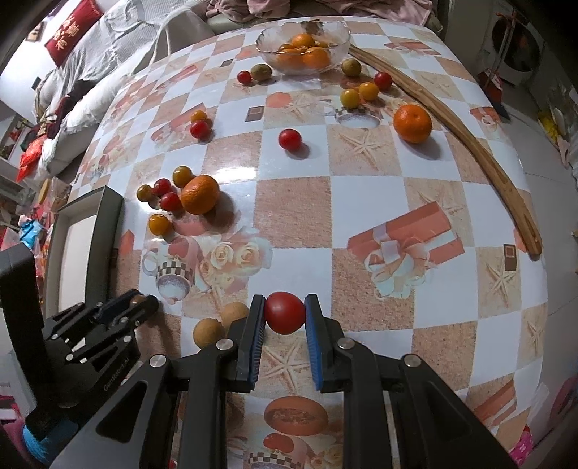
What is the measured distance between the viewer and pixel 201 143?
0.227 meters

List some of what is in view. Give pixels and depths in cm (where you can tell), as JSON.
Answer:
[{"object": "long wooden stick", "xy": [469, 137]}, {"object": "red tomato", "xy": [284, 312], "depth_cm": 10.7}, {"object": "box", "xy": [104, 231], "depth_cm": 21.0}]

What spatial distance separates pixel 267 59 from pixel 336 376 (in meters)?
0.305

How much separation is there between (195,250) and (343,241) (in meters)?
0.130

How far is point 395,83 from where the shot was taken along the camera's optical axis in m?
0.192

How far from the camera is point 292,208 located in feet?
0.601

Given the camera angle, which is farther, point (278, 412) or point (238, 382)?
point (278, 412)

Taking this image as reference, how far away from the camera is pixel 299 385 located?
14.9cm

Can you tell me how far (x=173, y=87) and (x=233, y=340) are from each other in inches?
16.64

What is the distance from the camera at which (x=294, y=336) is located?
159mm

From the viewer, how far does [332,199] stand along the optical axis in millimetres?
178

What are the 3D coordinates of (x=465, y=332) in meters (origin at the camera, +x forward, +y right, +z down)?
(0.127, 0.150, 0.071)

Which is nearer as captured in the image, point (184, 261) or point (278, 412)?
point (278, 412)

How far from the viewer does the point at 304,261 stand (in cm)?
17.1

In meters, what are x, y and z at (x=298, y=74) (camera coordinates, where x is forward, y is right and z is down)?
(0.218, 0.019, -0.217)

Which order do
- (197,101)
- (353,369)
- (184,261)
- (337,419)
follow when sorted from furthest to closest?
(197,101) → (184,261) → (337,419) → (353,369)

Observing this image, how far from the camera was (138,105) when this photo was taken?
1.007 ft

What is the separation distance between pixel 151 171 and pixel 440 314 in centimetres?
34.5
